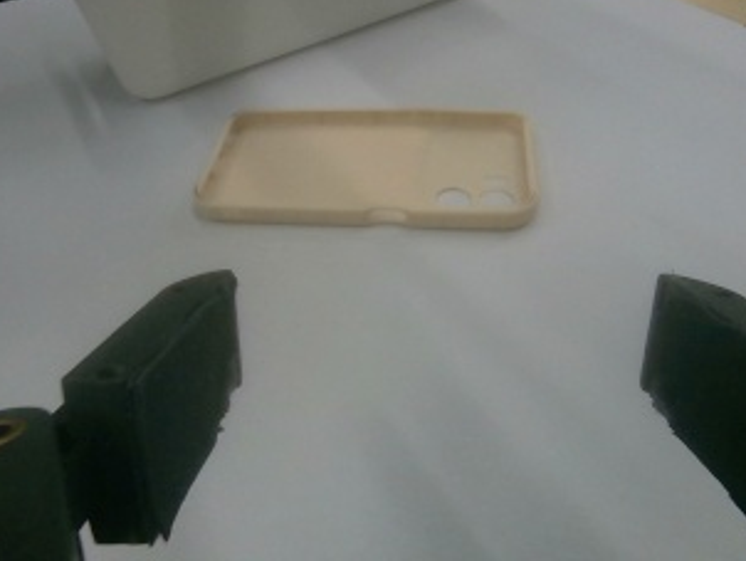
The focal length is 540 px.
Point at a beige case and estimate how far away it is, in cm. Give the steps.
Pixel: (421, 169)
Edge pixels: (211, 163), (535, 171)
Size in pixels = √((535 − 211)² + (171 − 163)²) = 324 px
Physical size ≈ 17.1 cm
Distance from the camera = focal length × physical size ÷ size in pixels = 540 × 17.1 ÷ 324 = 28.5 cm
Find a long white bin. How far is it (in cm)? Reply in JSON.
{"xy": [186, 23], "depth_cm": 31.4}
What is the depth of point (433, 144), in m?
0.294
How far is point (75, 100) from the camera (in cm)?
34.3
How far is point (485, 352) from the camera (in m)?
0.211
